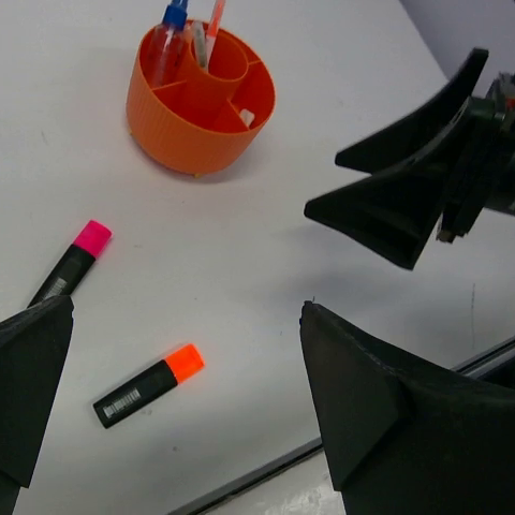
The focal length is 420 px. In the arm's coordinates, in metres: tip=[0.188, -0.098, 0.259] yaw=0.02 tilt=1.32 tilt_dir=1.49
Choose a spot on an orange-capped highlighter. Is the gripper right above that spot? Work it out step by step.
Orange-capped highlighter: at (182, 364)
Spot straight below the gripper: (93, 392)
Gap right in the image: about 0.077 m
Gap up in the image: about 0.027 m
Image right, in the arm's axes = (cos(yaw), sin(yaw)) = (cos(0.02), sin(0.02)) = (1.000, 0.020)
Image up, in the arm's axes = (-sin(yaw), cos(yaw)) = (-0.020, 1.000)
Move = gap right * image right + gap up * image up = 0.077 * (1.000, 0.020) + 0.027 * (-0.020, 1.000) = (0.076, 0.029) m
Goal = tip + move = (0.188, -0.098) + (0.076, 0.029) = (0.264, -0.069) m
Length of the move = sqrt(0.076^2 + 0.029^2) = 0.081 m
Lined up (within 0.02 m)? 0.081 >= 0.02, so no
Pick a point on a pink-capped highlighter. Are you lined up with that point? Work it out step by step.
Pink-capped highlighter: at (91, 240)
Spot straight below the gripper: (93, 392)
Gap right in the image: about -0.018 m
Gap up in the image: about 0.135 m
Image right, in the arm's axes = (cos(yaw), sin(yaw)) = (cos(0.02), sin(0.02)) = (1.000, 0.020)
Image up, in the arm's axes = (-sin(yaw), cos(yaw)) = (-0.020, 1.000)
Move = gap right * image right + gap up * image up = -0.018 * (1.000, 0.020) + 0.135 * (-0.020, 1.000) = (-0.021, 0.135) m
Goal = tip + move = (0.188, -0.098) + (-0.021, 0.135) = (0.167, 0.037) m
Length of the move = sqrt((-0.021)^2 + 0.135^2) = 0.137 m
Lined up (within 0.02 m)? 0.137 >= 0.02, so no
